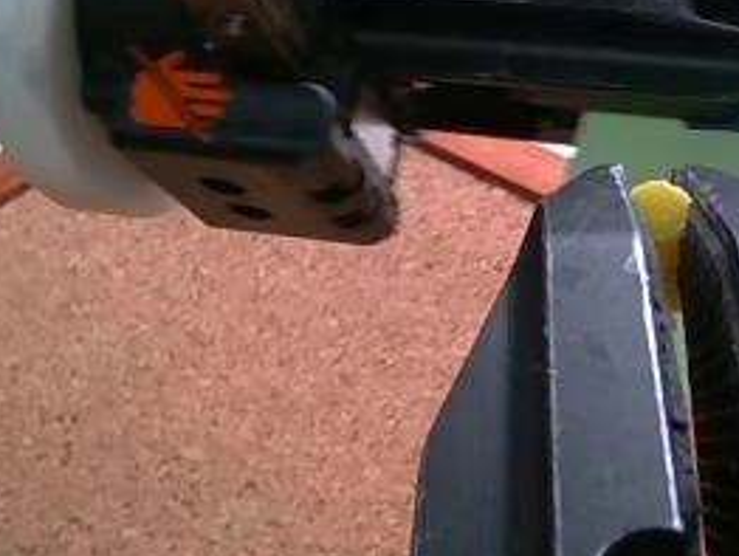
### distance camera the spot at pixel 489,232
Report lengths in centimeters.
28.7 cm.

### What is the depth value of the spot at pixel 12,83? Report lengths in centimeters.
13.9 cm.

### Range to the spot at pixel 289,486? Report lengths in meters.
0.235 m.

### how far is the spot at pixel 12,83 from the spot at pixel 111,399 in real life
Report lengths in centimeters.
12.8 cm.

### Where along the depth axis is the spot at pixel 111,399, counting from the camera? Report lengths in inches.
10.1 in.

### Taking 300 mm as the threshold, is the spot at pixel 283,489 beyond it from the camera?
No.

